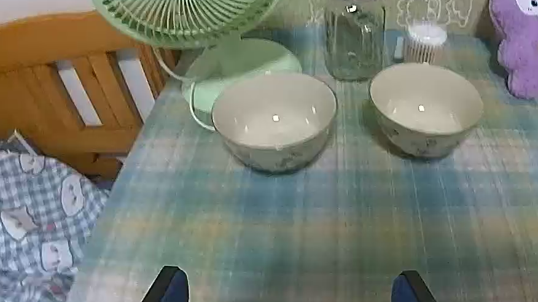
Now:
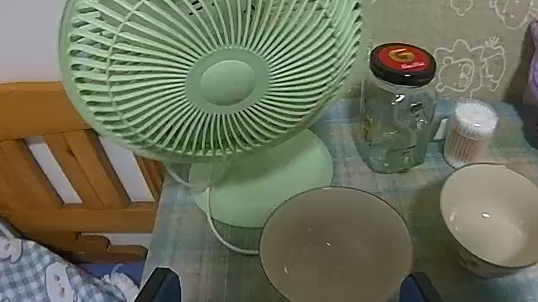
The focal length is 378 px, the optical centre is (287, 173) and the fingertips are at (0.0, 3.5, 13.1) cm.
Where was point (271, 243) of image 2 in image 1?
[221, 108]
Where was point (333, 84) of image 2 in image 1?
out of view
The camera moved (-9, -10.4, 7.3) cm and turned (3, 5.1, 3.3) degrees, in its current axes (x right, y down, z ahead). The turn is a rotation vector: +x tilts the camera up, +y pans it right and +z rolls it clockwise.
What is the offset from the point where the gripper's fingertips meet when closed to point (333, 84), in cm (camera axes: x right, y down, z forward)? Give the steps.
In image 1: out of view, so can't triangulate
Depth ≈ 26.9 cm
Right of the camera ≈ 3.4 cm
Down from the camera ≈ -6.5 cm
From the fingertips = (right, down, depth) − fingertips = (3.4, -6.5, 26.9) − (0.0, 3.5, 13.1) = (3.4, -10.0, 13.8) cm
Is that point where the fingertips would close? no
